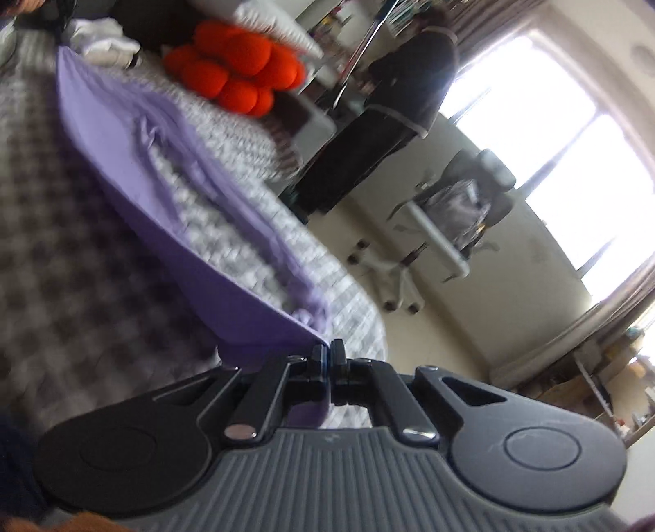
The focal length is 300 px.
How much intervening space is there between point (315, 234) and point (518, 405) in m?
1.57

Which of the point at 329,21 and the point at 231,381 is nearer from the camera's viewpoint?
the point at 231,381

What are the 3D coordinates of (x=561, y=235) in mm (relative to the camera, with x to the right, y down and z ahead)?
(1729, -267, 1770)

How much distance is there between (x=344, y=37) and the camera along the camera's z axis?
1.51m

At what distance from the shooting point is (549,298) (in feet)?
5.91

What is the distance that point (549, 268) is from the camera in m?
1.79

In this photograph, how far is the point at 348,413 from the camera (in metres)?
0.29

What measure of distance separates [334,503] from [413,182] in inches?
91.27

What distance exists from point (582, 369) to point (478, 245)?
115.5 cm

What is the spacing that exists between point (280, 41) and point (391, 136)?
2.813 feet

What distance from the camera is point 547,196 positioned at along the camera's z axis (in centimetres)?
178.3

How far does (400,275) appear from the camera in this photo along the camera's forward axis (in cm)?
167.8

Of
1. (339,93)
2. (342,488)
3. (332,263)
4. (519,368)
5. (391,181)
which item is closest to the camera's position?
(342,488)

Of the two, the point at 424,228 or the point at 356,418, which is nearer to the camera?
the point at 356,418

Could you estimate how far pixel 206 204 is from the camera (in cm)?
34.4

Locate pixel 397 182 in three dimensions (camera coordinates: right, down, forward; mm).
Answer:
(520, -676, 2205)

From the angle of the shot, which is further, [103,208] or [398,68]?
[398,68]

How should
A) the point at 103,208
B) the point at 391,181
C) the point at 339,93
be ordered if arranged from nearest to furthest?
the point at 103,208
the point at 339,93
the point at 391,181

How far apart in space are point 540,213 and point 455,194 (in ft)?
3.08

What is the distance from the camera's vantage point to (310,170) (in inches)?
58.85

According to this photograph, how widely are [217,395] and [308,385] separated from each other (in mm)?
33

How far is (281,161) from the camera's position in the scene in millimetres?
847

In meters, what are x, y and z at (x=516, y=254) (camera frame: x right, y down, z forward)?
(1.345, -0.123, 1.890)
